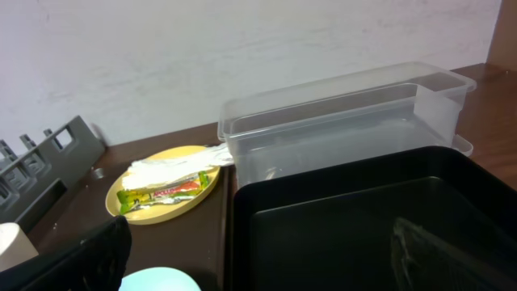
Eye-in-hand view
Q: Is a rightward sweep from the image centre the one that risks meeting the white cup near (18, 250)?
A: no
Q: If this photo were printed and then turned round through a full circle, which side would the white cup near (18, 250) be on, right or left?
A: left
